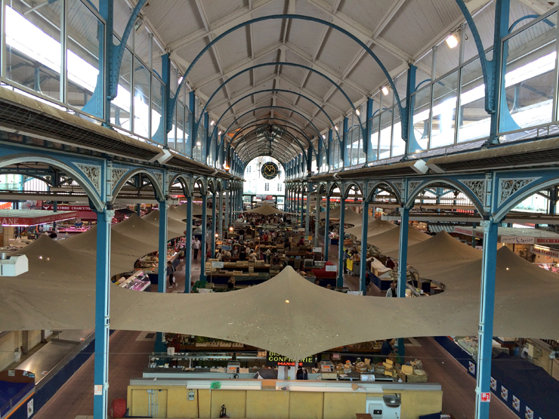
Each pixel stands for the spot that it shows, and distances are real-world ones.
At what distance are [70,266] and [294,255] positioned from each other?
13005 mm

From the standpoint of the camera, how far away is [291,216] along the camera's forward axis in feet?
153

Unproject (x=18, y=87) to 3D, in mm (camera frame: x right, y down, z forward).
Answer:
(-2601, -1212, 3682)

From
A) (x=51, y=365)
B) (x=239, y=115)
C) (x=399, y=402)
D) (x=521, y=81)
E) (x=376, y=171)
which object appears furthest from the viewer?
(x=239, y=115)

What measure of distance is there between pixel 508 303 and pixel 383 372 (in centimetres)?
272

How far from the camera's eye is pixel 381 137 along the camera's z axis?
39.2ft

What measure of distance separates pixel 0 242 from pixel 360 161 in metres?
20.8

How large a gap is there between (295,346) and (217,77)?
1149 cm

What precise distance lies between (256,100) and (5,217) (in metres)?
15.3

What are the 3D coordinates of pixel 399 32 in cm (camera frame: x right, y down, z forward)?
(300, -442, 924)

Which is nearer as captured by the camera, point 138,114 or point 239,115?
point 138,114

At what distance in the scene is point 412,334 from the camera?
6.26 m

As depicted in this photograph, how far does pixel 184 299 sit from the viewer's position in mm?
7594

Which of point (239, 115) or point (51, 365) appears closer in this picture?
point (51, 365)

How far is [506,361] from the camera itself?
313 inches

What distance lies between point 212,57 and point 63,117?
409 inches

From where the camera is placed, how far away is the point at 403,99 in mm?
11008

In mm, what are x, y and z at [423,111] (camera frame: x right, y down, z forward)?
(3479, -2374, 8930)

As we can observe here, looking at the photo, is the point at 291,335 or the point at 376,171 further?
the point at 376,171

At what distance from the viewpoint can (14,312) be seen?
6070 millimetres

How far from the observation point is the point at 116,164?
6.48 metres

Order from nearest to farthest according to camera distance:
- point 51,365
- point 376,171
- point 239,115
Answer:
point 51,365 → point 376,171 → point 239,115

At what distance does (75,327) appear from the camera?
6047 millimetres
